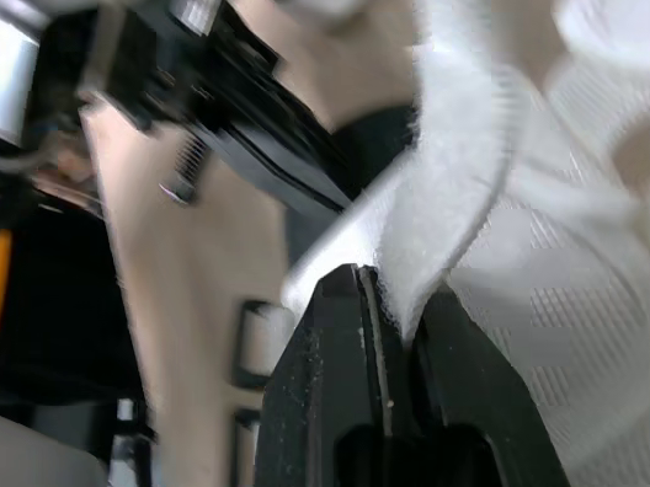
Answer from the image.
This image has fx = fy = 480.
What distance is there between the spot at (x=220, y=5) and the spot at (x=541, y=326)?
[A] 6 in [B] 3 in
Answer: A
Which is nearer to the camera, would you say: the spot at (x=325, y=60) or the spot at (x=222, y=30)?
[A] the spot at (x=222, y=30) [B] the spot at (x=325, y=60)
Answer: A
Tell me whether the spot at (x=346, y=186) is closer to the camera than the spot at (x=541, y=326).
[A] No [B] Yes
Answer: A
